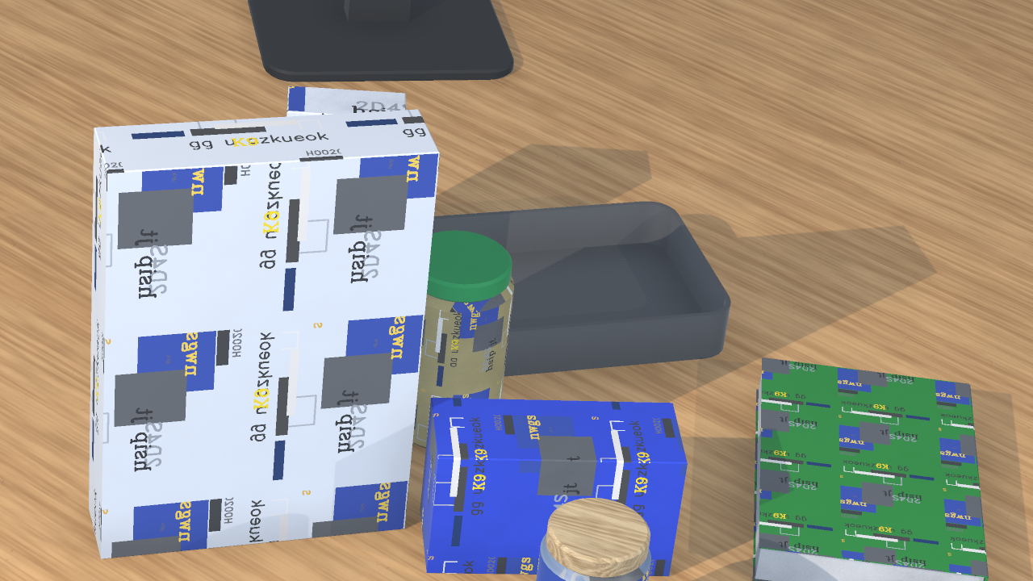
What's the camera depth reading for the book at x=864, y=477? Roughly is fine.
roughly 190 cm

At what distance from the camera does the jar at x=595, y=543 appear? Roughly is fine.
roughly 167 cm

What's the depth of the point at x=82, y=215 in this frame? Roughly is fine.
roughly 214 cm

